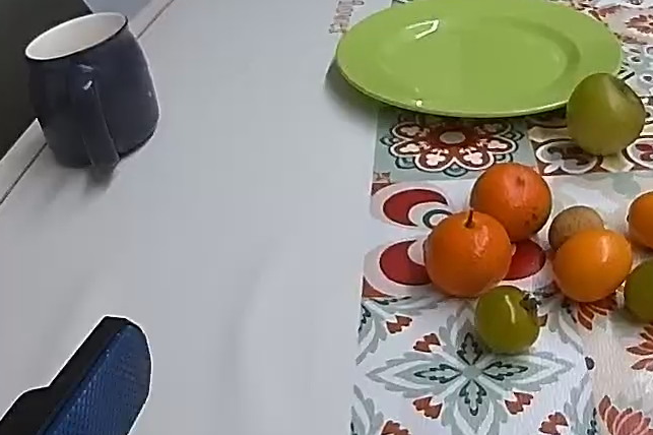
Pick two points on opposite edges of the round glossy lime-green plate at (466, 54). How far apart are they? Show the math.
Real span: about 21.5 cm
Opposite edges: (336, 55), (621, 55)
Span in pixels = 621 - 336 = 285 px
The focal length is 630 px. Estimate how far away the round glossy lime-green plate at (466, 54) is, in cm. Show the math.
Depth = focal length * real span / span in pixels = 630 * 21.5 / 285 = 47.5 cm
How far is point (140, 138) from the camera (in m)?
0.41
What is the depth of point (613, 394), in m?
0.23
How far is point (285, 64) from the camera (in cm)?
51.3
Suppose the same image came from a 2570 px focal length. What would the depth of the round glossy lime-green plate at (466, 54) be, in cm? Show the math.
Depth = focal length * real span / span in pixels = 2570 * 21.5 / 285 = 193.9 cm
